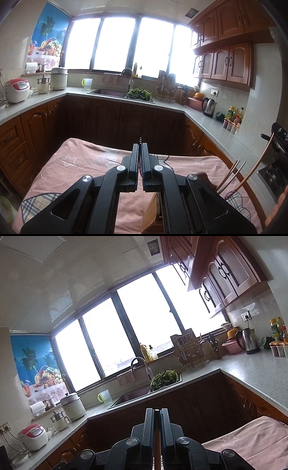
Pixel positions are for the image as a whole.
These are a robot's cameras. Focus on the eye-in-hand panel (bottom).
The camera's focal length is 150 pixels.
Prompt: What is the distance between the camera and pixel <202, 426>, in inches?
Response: 44.8 in

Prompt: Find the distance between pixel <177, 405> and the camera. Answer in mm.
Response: 1183 mm

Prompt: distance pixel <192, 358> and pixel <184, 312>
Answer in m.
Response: 0.727 m

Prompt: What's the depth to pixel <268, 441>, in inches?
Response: 9.7 in

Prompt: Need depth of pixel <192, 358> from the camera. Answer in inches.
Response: 59.0 in

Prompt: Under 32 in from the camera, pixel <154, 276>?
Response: No

